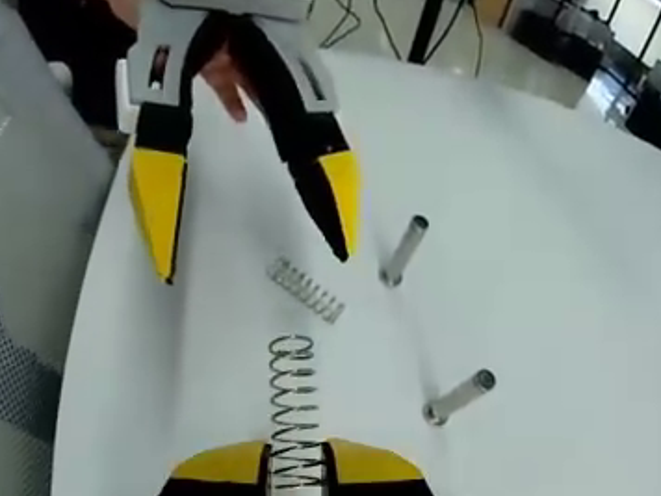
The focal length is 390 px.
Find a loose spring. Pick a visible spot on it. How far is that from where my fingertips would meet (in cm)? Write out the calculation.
Where the fingertips would meet: pixel (295, 452), depth ≈ 12.5 cm
Loose spring: pixel (305, 288), depth ≈ 25.2 cm
Ahead = object depth − fingertip depth = 25.2 − 12.5 = 12.7 cm
Right of the fingertips ≈ 1.0 cm
Down from the fingertips ≈ -5.1 cm
Straight-line distance = √(ahead² + right² + down²) = √(12.7² + 1.0² + (-5.1)²) = 13.7 cm
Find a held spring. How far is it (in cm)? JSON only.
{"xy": [296, 400], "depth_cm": 20.9}
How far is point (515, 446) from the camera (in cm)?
20.0
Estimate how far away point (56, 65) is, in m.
0.747
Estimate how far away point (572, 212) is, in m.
0.355
